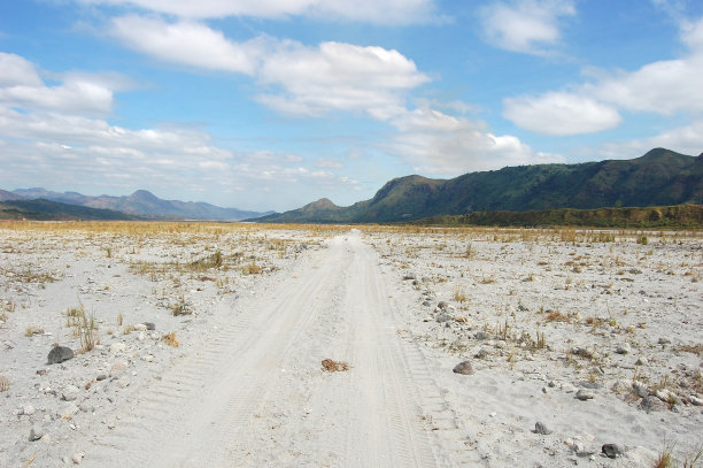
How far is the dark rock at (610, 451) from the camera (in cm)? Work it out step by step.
Opposite edges: (601, 450), (622, 450)
True span ≈ 27.7 cm
Apparent span = 622 - 601 = 21 px
Focal length ≈ 380 px
Depth = focal length · true span / apparent span = 380 · 27.7 / 21 = 501.2 cm
